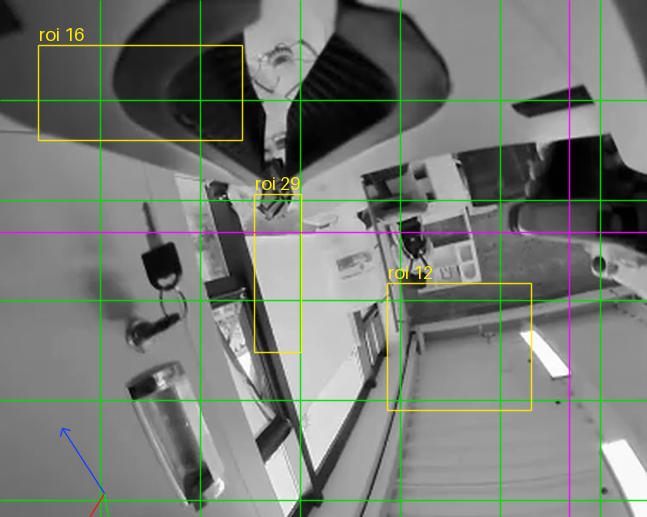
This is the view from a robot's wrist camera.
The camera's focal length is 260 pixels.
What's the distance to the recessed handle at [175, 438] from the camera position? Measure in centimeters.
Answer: 12.3
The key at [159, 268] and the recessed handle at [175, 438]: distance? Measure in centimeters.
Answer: 11.2
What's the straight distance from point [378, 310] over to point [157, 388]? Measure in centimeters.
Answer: 403.3
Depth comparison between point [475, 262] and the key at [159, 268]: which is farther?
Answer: point [475, 262]
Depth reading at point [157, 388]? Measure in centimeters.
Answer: 12.7
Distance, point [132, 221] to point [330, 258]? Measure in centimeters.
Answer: 119.5
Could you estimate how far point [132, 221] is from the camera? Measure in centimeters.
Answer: 14.8
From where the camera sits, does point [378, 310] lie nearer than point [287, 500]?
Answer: No.
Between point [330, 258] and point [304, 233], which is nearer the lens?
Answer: point [330, 258]
